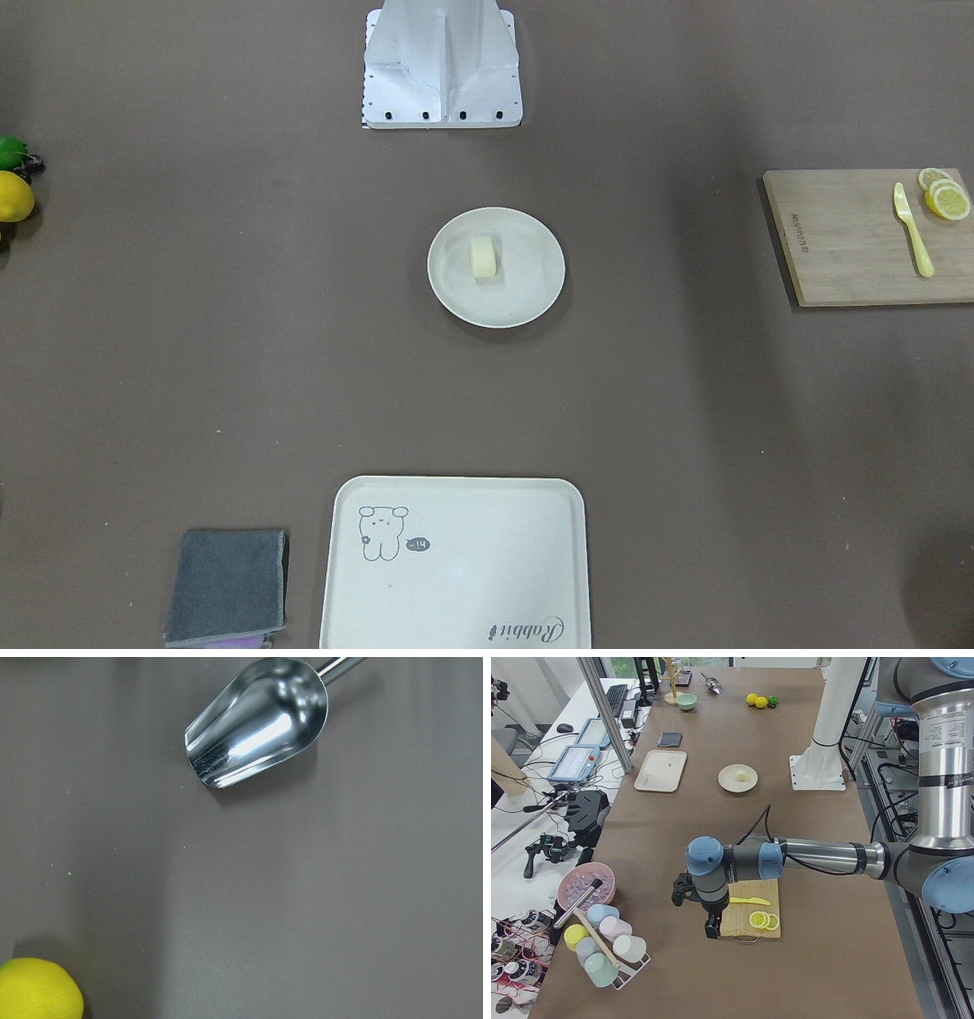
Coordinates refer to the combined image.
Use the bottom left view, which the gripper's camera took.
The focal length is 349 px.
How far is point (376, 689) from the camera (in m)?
0.377
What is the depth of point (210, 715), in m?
0.344
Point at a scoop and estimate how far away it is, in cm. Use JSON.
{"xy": [260, 725], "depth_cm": 34.6}
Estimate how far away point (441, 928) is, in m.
0.370
